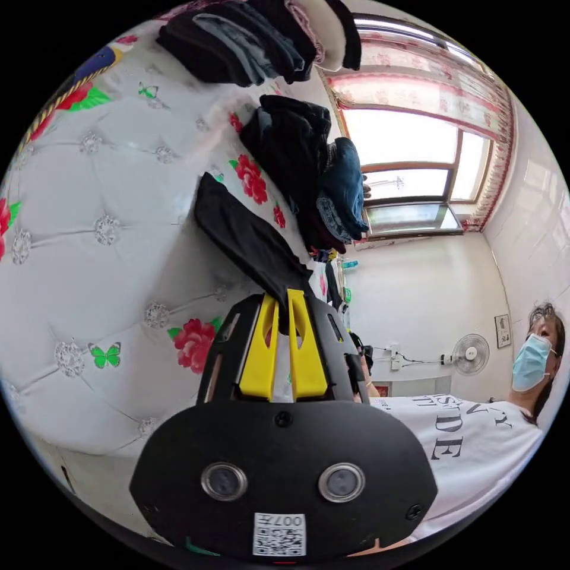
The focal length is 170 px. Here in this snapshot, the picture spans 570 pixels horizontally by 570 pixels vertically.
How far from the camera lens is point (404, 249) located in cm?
180.9

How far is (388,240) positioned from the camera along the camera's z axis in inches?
73.71

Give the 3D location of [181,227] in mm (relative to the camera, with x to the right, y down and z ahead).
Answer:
(-140, -82, 186)

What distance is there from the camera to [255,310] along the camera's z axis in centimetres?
9.9

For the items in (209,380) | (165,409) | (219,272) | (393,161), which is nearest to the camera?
(209,380)

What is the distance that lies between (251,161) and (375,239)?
184.9 centimetres

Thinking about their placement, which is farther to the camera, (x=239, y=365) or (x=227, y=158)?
(x=227, y=158)

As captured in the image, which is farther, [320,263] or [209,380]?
[320,263]

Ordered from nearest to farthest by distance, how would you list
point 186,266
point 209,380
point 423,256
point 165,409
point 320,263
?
point 209,380 → point 165,409 → point 186,266 → point 320,263 → point 423,256

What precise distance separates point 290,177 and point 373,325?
1.815 m

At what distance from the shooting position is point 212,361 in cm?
7.0

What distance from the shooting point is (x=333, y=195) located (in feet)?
1.510

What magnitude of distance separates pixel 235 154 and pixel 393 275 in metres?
2.086

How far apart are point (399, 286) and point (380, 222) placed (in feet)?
2.975

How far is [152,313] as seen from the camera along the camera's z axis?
0.146 m

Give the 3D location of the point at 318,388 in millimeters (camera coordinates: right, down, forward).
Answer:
(13, 40, 61)

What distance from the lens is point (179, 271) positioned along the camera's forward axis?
183 millimetres

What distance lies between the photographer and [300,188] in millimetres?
465

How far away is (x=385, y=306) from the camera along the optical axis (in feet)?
5.776

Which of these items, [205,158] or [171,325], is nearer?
[171,325]

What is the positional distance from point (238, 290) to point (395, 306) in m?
1.963

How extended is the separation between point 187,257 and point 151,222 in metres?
0.066

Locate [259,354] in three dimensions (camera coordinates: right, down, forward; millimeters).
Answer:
(-13, 30, 75)
